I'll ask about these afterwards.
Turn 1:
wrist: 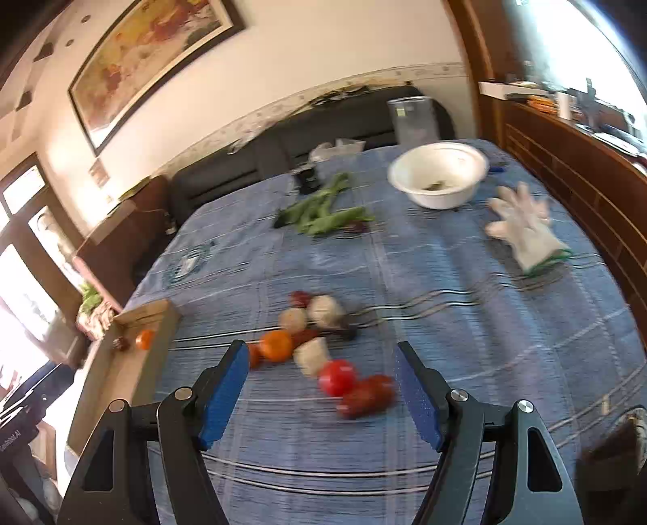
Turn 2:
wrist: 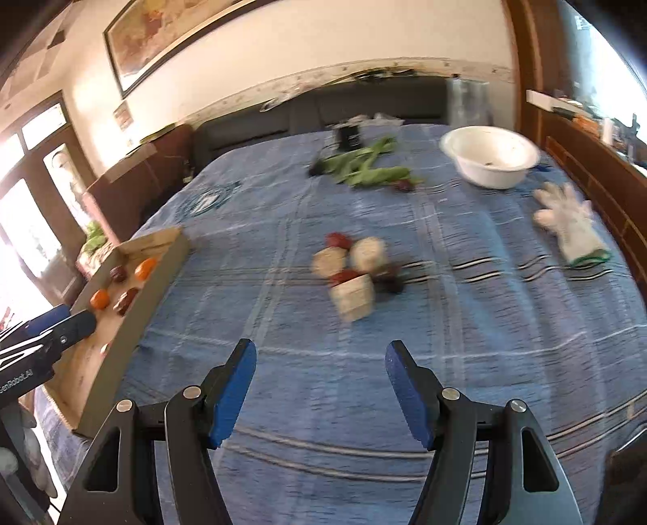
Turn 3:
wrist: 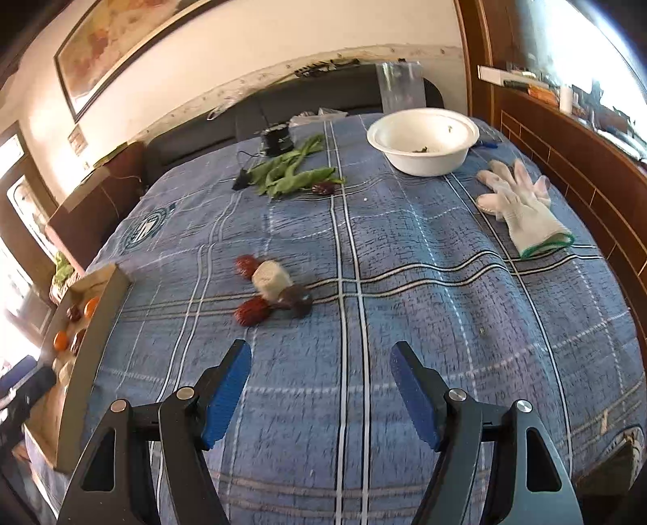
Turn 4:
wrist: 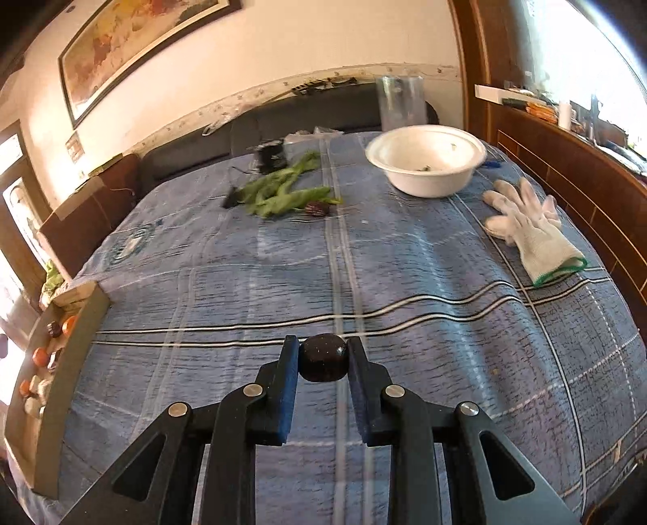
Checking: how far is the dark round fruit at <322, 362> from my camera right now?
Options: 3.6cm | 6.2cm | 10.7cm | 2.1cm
10.7cm
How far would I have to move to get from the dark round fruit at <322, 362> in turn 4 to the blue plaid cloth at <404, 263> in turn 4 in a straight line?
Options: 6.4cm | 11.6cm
11.6cm
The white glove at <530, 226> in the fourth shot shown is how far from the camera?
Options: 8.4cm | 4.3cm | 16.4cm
16.4cm
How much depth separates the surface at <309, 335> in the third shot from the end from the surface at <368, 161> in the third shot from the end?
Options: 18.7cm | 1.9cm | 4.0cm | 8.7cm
18.7cm
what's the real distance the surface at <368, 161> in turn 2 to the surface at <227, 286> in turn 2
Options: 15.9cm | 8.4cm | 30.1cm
30.1cm
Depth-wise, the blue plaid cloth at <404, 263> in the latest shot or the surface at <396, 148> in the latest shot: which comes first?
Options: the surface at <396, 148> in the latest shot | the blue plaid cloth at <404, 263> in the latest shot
the blue plaid cloth at <404, 263> in the latest shot
